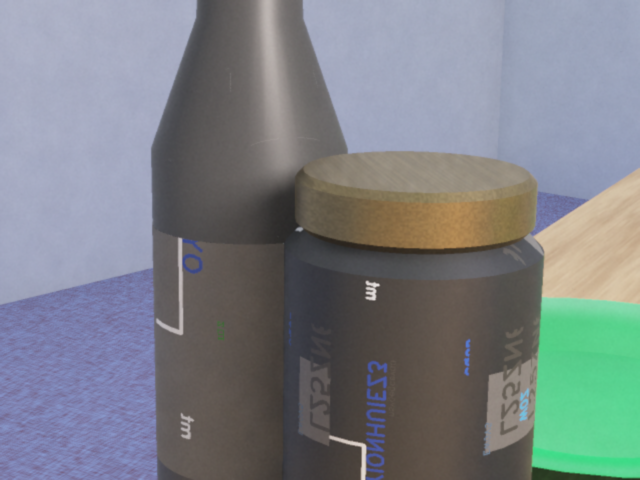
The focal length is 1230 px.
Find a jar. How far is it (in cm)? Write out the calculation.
Position in the image: (411, 319)
Edge pixels: (284, 315), (540, 315)
Size in the image = 540 - 284 = 256 px
Physical size ≈ 6.5 cm
Depth = focal length × physical size / size in the image = 1230 × 6.5 / 256 = 31.2 cm
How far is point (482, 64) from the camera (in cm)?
444.2
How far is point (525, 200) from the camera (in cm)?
30.2
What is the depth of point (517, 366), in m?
0.306
